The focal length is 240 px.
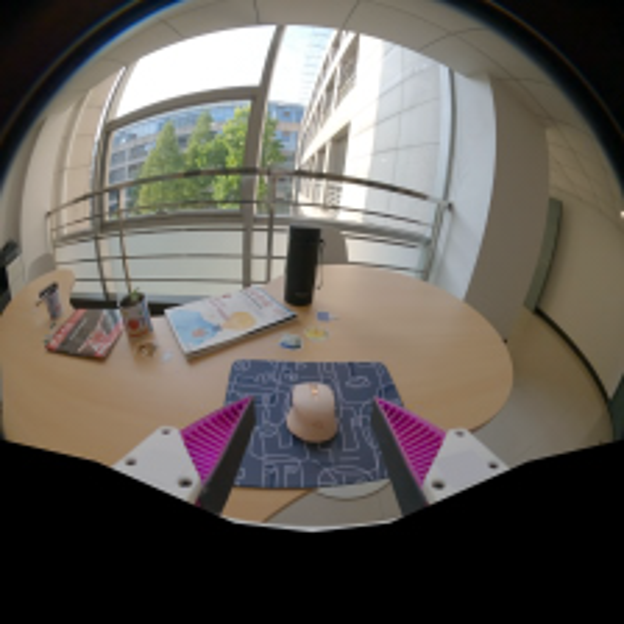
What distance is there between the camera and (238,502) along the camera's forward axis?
0.722 feet

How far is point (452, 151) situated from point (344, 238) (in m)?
1.333

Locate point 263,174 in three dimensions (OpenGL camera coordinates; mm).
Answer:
(-335, 934, -1450)

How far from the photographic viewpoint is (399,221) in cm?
182.0

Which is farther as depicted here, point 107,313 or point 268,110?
point 268,110

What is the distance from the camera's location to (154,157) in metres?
1.289

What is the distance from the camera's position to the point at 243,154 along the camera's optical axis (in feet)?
4.582

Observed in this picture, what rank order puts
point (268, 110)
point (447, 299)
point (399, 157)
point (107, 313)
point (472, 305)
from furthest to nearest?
point (399, 157) → point (472, 305) → point (268, 110) → point (447, 299) → point (107, 313)

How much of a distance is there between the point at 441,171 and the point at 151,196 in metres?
2.386

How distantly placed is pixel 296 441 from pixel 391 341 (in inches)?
13.67

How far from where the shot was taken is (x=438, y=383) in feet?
1.466

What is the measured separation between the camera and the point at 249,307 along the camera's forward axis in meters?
0.608

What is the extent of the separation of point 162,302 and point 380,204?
6.331 ft

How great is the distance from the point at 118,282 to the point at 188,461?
8.041 ft

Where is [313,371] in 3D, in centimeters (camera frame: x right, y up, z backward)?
(0.2, -11.4, -45.1)

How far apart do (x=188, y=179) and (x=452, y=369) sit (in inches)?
74.87

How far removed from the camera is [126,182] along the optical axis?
1288mm

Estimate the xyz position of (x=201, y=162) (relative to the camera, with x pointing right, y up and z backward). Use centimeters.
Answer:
(-80.3, 107.9, -139.2)

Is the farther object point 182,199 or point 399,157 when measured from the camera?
point 399,157

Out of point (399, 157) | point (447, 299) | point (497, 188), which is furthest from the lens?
point (399, 157)

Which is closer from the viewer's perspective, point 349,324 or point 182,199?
point 349,324

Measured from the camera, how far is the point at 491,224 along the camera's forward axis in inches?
50.16

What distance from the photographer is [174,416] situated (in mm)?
316
